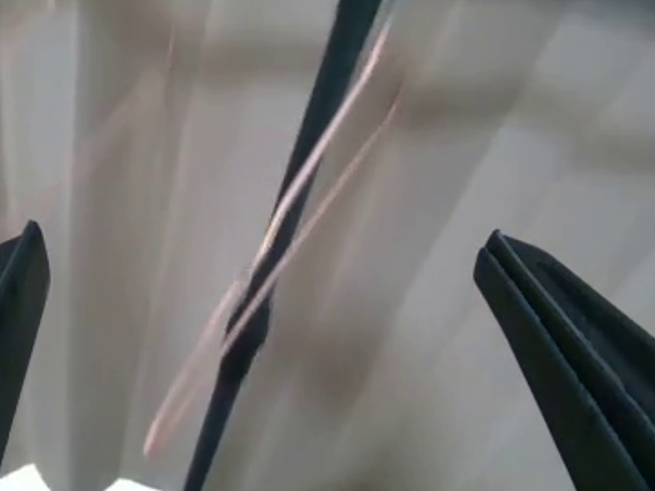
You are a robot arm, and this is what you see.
Q: Which is closest to the camera between the spot at pixel x=277, y=484 and the spot at pixel x=503, y=57?
A: The closer one is the spot at pixel x=503, y=57.
Q: How far are the spot at pixel x=31, y=151 and the spot at pixel x=277, y=484 from each other? Report lengths in m.
A: Looks like 0.720 metres.
Q: the spot at pixel x=319, y=466 or the spot at pixel x=31, y=151 nearer to camera
A: It's the spot at pixel x=31, y=151.
